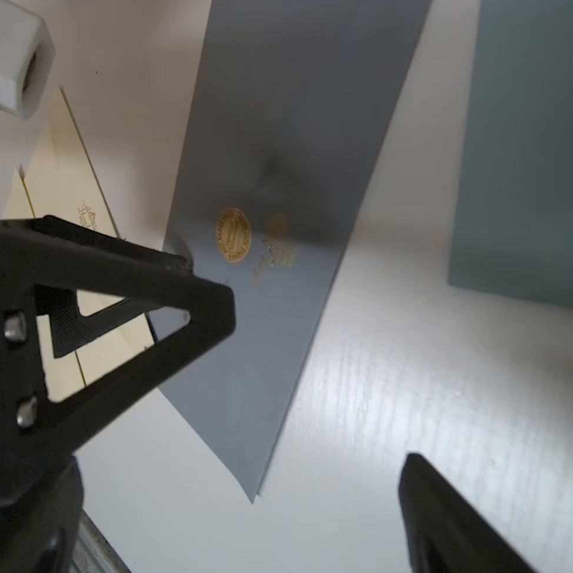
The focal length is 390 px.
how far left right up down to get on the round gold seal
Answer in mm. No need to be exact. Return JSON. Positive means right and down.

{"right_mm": -3, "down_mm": -13}

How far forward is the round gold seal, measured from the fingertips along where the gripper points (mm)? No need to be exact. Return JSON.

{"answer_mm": 114}

